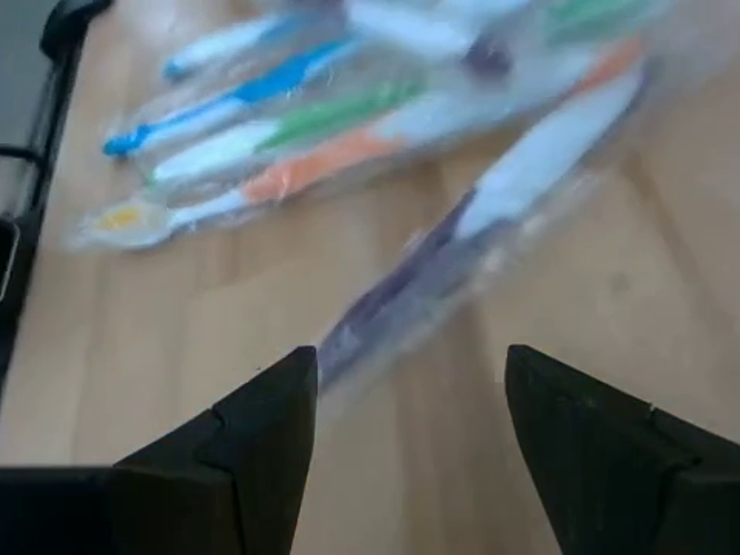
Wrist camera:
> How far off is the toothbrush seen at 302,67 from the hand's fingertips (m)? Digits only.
0.115
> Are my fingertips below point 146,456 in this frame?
no
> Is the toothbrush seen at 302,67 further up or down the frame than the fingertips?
up
